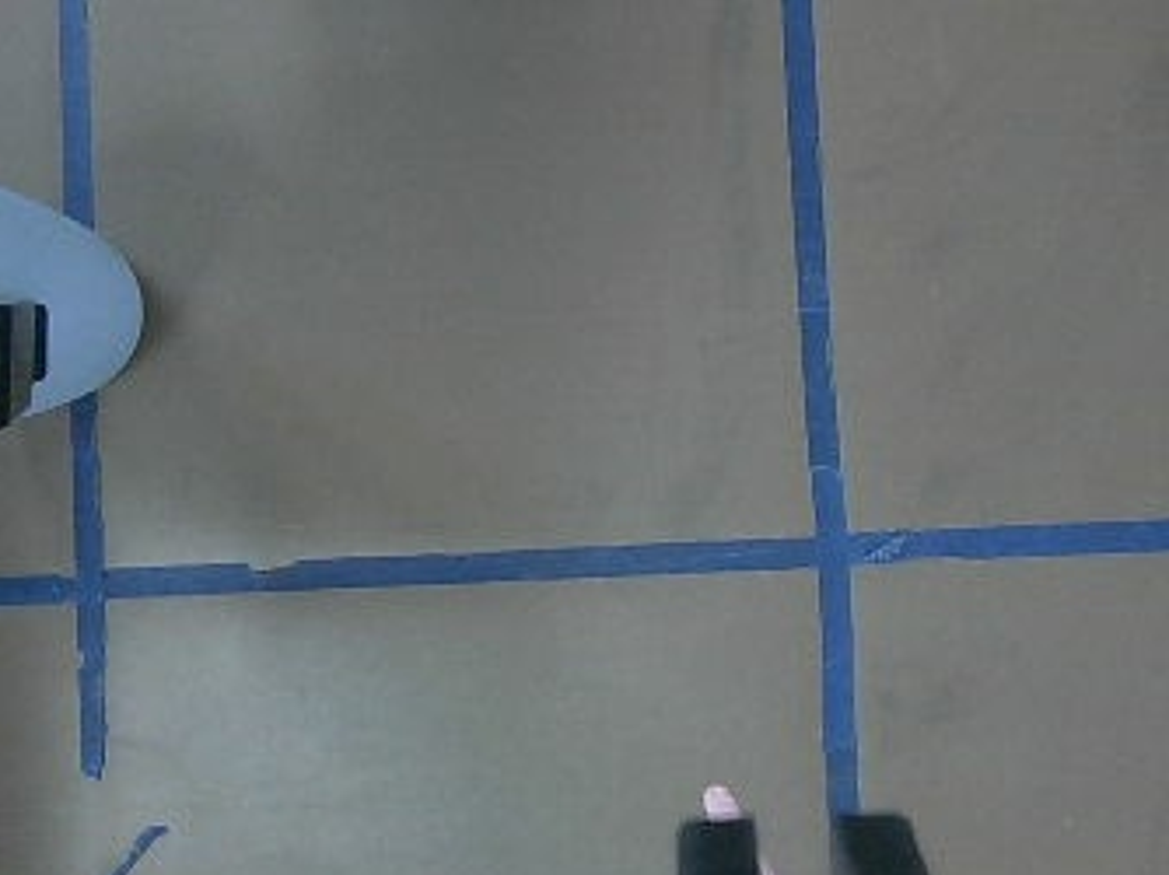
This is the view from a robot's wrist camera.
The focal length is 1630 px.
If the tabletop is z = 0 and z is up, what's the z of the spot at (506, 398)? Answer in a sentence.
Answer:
Its height is 0.0 cm.
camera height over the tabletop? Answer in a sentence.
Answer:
It's 51.8 cm up.
